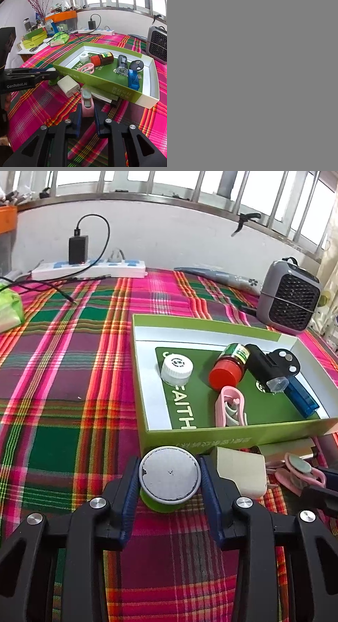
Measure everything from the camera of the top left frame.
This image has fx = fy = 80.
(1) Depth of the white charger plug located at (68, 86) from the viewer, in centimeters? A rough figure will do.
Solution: 15 cm
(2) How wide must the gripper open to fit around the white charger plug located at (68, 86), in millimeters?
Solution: 31 mm
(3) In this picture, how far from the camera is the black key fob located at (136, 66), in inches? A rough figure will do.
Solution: 7 in
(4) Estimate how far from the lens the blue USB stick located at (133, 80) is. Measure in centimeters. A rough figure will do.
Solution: 14 cm
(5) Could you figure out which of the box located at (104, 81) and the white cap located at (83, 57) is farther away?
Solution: The white cap
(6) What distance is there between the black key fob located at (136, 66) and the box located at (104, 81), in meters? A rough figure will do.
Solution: 0.11 m
